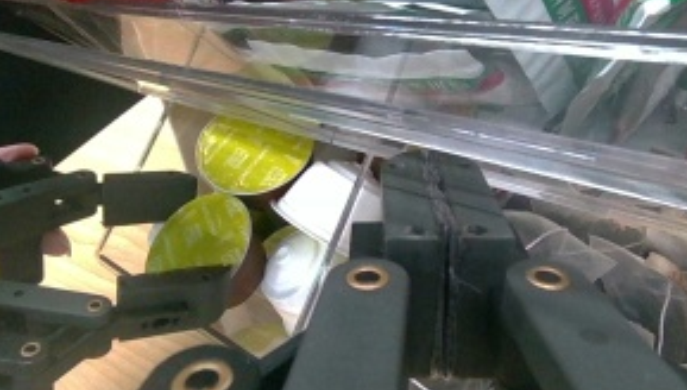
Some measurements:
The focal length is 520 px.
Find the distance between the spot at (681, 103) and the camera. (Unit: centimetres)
11.3 centimetres.
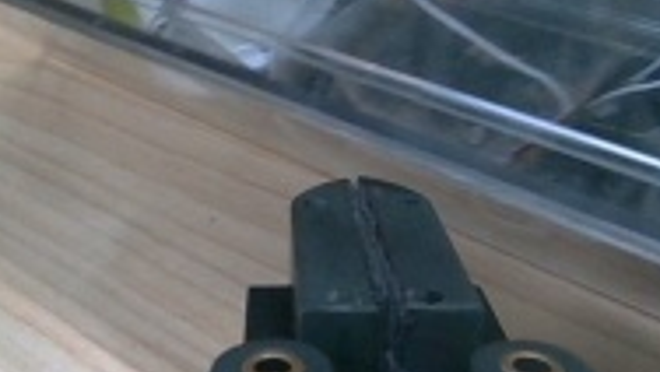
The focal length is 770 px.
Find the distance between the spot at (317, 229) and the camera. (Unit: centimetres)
10.0 centimetres.
